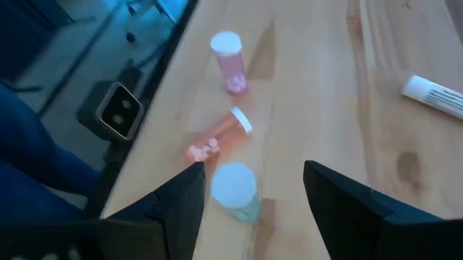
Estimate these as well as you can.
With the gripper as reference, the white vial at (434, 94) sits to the right.
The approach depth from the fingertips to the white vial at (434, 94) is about 9 centimetres.
